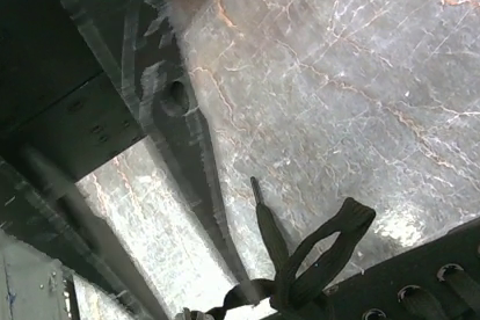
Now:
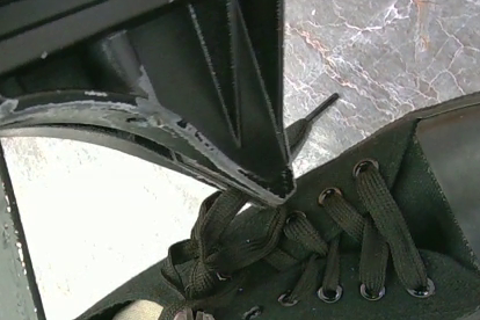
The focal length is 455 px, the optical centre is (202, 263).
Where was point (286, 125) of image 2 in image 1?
[377, 196]
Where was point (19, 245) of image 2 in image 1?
[66, 294]
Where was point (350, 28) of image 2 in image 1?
[447, 111]
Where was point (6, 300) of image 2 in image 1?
out of view
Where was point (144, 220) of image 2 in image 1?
[213, 280]
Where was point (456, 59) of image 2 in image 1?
out of view
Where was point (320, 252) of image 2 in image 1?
out of view
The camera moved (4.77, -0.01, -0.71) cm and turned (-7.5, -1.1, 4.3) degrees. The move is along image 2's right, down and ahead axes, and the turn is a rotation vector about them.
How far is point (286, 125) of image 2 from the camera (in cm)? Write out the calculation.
Same point in image 1: (377, 196)
Lens distortion: small
Without the rotation = (377, 196) rotated by (7.5, 1.1, -4.3) degrees = (385, 119)
Disparity in x = 385 - 286 = 99 px
Pixels from centre = 385 - 202 = 183 px
Depth = (focal length * move right - pixels from centre * move ahead) / disparity = (455 * 4.77 - 183 * (-0.71)) / 99 = (2170.35 - (-129.93)) / 99 = 2300.28 / 99 = 23.2 cm
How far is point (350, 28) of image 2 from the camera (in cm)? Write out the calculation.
Same point in image 1: (447, 111)
Lens distortion: small
Without the rotation = (447, 111) rotated by (7.5, 1.1, -4.3) degrees = (458, 19)
Disparity in x = 458 - 350 = 108 px
Pixels from centre = 458 - 202 = 256 px
Depth = (focal length * move right - pixels from centre * move ahead) / disparity = (455 * 4.77 - 256 * (-0.71)) / 108 = (2170.35 - (-181.76)) / 108 = 2352.11 / 108 = 21.8 cm
